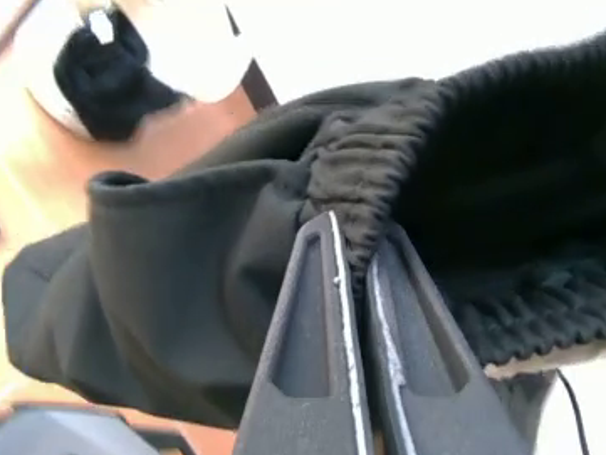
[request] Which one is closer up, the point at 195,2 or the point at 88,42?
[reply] point at 88,42
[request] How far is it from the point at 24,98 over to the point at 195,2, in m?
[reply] 0.426
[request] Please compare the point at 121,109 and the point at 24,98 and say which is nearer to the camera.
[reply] point at 121,109
